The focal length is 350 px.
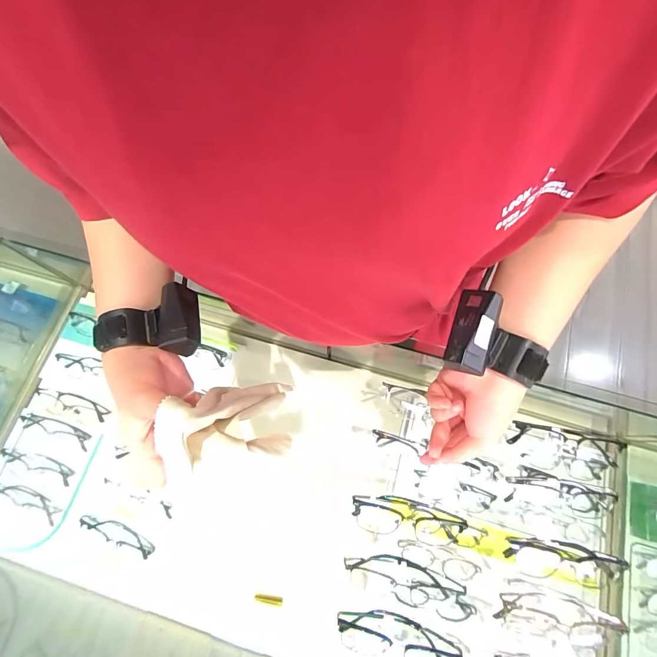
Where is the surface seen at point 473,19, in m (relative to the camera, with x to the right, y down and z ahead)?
(0.047, -0.100, 0.113)

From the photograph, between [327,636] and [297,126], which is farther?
[327,636]

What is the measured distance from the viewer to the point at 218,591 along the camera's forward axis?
598 millimetres

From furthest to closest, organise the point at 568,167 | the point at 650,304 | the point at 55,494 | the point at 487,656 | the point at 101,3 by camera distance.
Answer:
the point at 650,304 → the point at 55,494 → the point at 487,656 → the point at 568,167 → the point at 101,3

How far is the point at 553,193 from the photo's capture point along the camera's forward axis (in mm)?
187

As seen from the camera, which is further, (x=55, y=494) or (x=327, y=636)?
(x=55, y=494)

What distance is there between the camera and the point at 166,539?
61.9 centimetres

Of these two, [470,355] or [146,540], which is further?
[146,540]

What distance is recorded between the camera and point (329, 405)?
697 millimetres

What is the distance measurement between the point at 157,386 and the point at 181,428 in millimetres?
60

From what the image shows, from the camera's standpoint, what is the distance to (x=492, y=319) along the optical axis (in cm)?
28.2

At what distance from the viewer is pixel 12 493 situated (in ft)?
2.103

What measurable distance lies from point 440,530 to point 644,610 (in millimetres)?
355

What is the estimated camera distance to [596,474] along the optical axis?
632mm

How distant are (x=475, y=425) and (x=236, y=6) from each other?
1.075 ft

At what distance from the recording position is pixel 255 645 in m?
0.577

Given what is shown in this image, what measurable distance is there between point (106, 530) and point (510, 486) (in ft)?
2.352

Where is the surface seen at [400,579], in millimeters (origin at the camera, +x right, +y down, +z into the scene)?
(86, 300, 420)

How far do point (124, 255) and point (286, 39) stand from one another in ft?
0.921

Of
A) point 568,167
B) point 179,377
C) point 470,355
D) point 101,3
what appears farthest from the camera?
point 179,377

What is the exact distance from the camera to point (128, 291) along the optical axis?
335mm

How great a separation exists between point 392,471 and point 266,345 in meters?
0.352

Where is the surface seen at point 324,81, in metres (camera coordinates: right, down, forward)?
(-0.001, -0.092, 0.131)
